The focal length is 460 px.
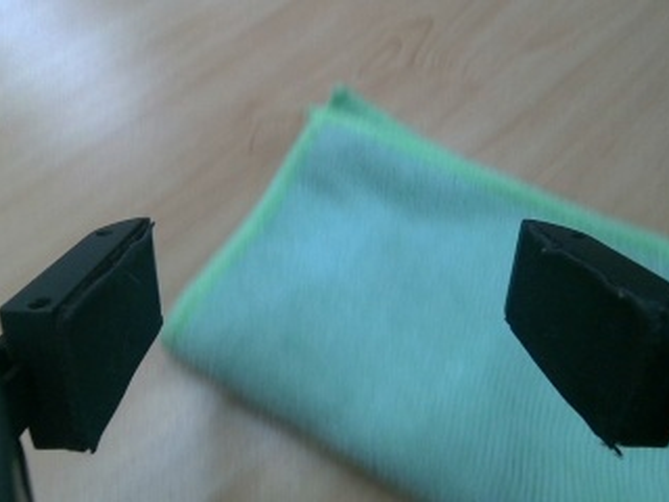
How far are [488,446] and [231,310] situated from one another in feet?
0.31

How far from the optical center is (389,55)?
0.23 metres

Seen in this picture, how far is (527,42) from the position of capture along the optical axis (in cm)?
24.0

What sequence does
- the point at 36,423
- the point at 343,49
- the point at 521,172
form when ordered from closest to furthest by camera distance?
the point at 36,423, the point at 521,172, the point at 343,49

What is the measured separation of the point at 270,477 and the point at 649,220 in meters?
0.18

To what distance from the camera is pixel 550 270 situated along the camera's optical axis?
0.09m

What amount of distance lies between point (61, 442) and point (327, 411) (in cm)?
9.0

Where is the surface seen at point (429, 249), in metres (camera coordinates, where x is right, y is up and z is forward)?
(0.036, 0.000, 0.176)

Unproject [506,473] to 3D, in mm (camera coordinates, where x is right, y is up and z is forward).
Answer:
(52, -67, 140)

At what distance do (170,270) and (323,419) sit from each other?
76 millimetres

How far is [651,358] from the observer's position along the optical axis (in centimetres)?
6.9

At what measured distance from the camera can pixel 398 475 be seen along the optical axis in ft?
0.45

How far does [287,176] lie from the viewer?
18.8 cm

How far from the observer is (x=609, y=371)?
0.249 feet

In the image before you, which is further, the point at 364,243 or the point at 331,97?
the point at 331,97

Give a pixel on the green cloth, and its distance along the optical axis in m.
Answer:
(406, 346), 0.158 m

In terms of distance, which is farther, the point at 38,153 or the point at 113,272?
the point at 38,153

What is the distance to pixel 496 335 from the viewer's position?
16.2 cm
